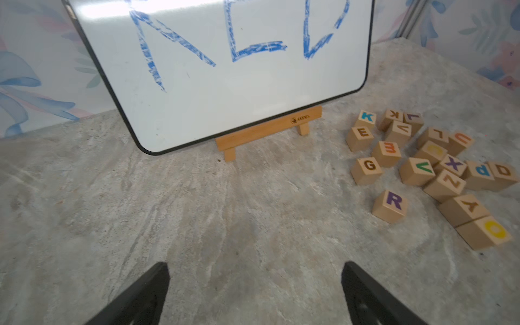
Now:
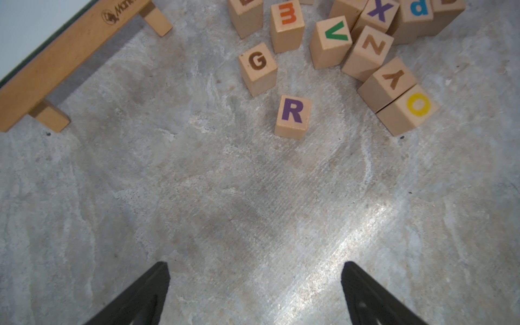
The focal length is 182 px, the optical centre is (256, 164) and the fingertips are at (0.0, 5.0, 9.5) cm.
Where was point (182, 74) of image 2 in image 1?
[310, 157]
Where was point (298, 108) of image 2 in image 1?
[398, 200]
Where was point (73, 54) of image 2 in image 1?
[270, 129]
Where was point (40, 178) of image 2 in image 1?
[205, 182]
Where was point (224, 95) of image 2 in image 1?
[336, 177]
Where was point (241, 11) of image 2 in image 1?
[360, 138]
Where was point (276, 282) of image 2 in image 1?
out of view
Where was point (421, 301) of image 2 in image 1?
out of view
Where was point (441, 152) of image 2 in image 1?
out of view
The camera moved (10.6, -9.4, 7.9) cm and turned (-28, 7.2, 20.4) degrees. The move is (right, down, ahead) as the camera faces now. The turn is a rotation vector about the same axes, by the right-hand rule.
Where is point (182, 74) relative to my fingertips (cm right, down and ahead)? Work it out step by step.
Match in image 1: (310, 157)
Lens distortion: small
Corrected for the turn = (310, 157) rotated by (28, -7.2, -20.4) degrees = (269, 43)
Disparity in x = 269 − 182 = 87 px
Pixels from centre = 269 − 256 = 13 px
Depth = (focal length × move right − pixels from centre × move ahead) ÷ disparity = (182 × 10.6 − 13 × 7.9) ÷ 87 = (1929.2 − 102.7) ÷ 87 = 1826.5 ÷ 87 = 21.0 cm
Right of the camera ≈ -8.6 cm
Down from the camera ≈ -9.8 cm
Offset = (right, down, depth) − fingertips = (-8.6, -9.8, 21.0) − (0.0, 5.0, 9.5) = (-8.6, -14.8, 11.5) cm
Between the fingers? no
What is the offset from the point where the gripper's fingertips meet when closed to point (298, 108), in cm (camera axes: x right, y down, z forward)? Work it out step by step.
Match in image 1: (398, 200)
Lens distortion: small
Corrected for the turn = (398, 200) rotated by (28, -7.2, -20.4) degrees = (363, 62)
Disparity in x = 363 − 298 = 65 px
Pixels from centre = 363 − 256 = 107 px
Depth = (focal length × move right − pixels from centre × move ahead) ÷ disparity = (182 × 10.6 − 107 × 7.9) ÷ 65 = (1929.2 − 845.3) ÷ 65 = 1083.9 ÷ 65 = 16.7 cm
Right of the camera ≈ 3.8 cm
Down from the camera ≈ -4.8 cm
Offset = (right, down, depth) − fingertips = (3.8, -4.8, 16.7) − (0.0, 5.0, 9.5) = (3.8, -9.8, 7.2) cm
Between the fingers? no
